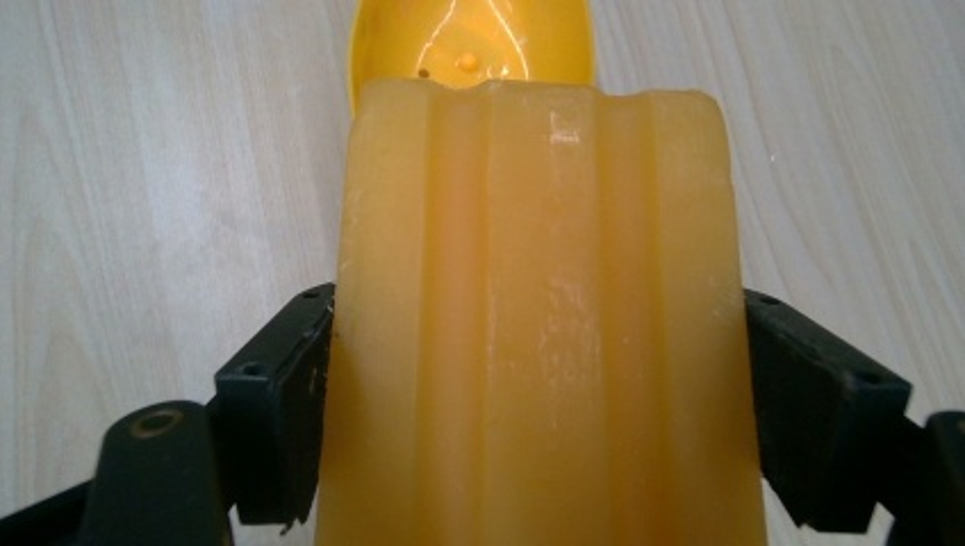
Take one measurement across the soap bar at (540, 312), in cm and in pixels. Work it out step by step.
Actual size ≈ 6.5 cm
Opposite edges: (337, 312), (743, 312)
Size in pixels = 743 − 337 = 406 px
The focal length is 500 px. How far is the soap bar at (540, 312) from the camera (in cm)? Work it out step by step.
Depth = focal length × actual size / size in pixels = 500 × 6.5 / 406 = 8.0 cm
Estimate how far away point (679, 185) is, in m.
0.082
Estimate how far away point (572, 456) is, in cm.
7.3
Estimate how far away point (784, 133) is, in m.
0.228
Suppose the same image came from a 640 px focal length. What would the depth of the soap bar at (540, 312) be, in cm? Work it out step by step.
Depth = focal length × actual size / size in pixels = 640 × 6.5 / 406 = 10.2 cm
